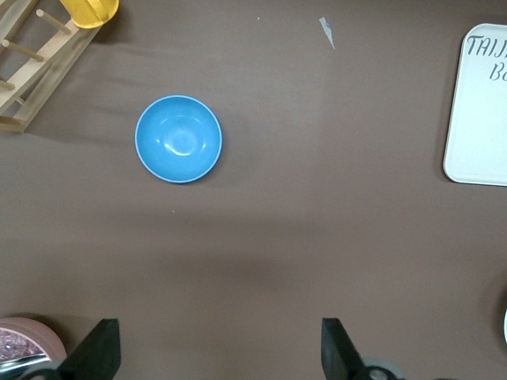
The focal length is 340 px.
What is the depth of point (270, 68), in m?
0.571
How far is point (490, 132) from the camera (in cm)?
59.5
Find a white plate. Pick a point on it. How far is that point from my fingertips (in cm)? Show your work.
Where the fingertips would meet: pixel (222, 325), depth ≈ 16.4 cm
White plate: pixel (484, 144), depth ≈ 59.7 cm
Ahead = object depth - fingertip depth = 59.7 - 16.4 = 43.3 cm
Right of the fingertips ≈ 43.6 cm
Down from the fingertips ≈ -15.4 cm
Total distance = √(ahead² + right² + down²) = √(43.3² + 43.6² + (-15.4)²) = 63.3 cm
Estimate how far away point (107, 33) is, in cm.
55.7
